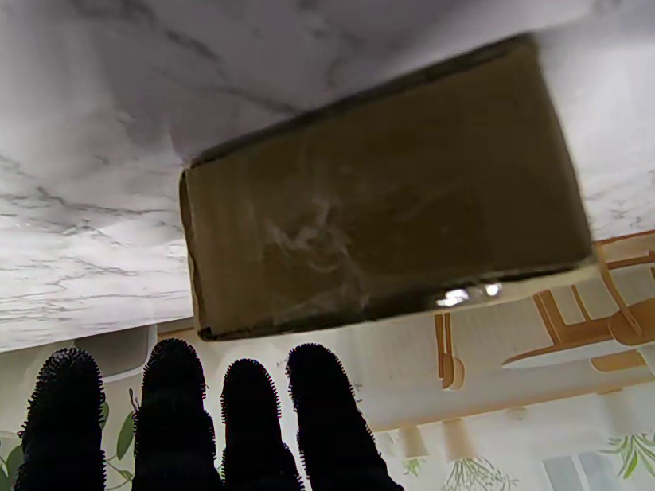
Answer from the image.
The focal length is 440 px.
Give me the depth of the spot at (225, 190). No need to be exact. Roughly 106 millimetres from the viewpoint.
What's the depth to the spot at (597, 338)? No need to be exact. 656 millimetres or so.
please estimate depth for the spot at (543, 306)
No need to be exact. The camera is 678 millimetres from the spot at (543, 306).
Where along the depth axis is the spot at (593, 352), counting from the camera? No need to be exact. About 648 millimetres.
I want to know how far the spot at (213, 145) is from the camera. No need to be exact. The camera is 103 millimetres from the spot at (213, 145).
distance from camera to the spot at (313, 64)? No need to be exact. 82 millimetres from the camera.
Camera distance of the spot at (652, 224)? No need to be exact. 416 millimetres.
Judging from the image, how far is the spot at (225, 190) from the spot at (652, 224)? No need to be exact. Roughly 436 millimetres in a straight line.
